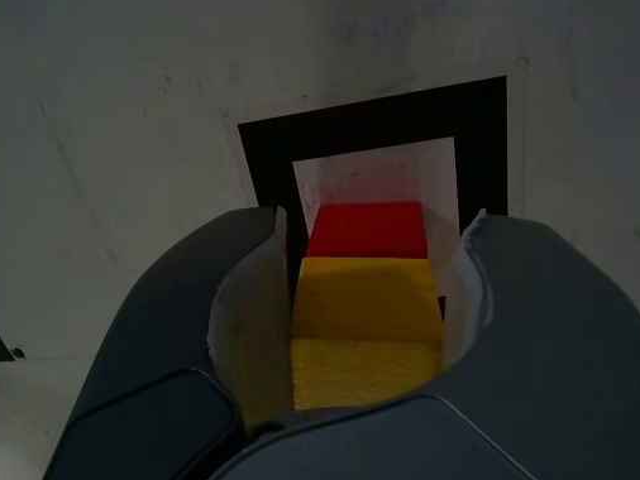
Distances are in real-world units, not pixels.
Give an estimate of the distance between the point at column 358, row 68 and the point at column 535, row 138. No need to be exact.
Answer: The vector from the point at column 358, row 68 to the point at column 535, row 138 has a length of 3 in.
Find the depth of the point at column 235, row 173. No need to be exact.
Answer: From the viewpoint of this photo, the point at column 235, row 173 is 8 in away.
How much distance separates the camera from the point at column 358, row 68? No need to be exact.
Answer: Along the camera's viewing axis, the point at column 358, row 68 is 7 in out.
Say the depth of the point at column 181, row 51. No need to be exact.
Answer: The image puts the point at column 181, row 51 at a depth of 7 in.
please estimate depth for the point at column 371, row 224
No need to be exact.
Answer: The camera is separated from the point at column 371, row 224 by 7 in.
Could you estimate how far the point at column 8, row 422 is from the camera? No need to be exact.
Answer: The depth of the point at column 8, row 422 is 12 in.
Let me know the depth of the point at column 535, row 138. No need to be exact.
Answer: Looking through the camera, the point at column 535, row 138 is about 7 in away.
